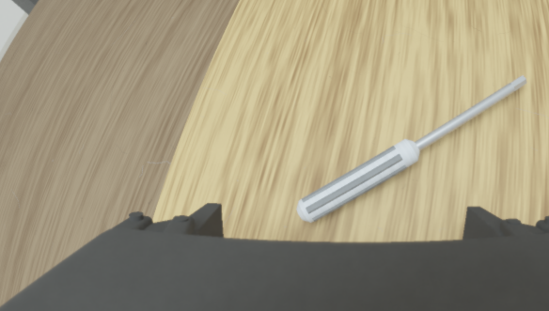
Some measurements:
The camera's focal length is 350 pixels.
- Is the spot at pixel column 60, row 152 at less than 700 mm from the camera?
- yes
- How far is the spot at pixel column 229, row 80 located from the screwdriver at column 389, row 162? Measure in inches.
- 5 in
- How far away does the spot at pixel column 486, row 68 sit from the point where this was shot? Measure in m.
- 0.17 m
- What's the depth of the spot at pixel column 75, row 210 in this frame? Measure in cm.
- 26 cm
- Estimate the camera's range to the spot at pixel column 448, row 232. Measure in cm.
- 15 cm
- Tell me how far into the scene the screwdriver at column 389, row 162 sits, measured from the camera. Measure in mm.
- 158 mm
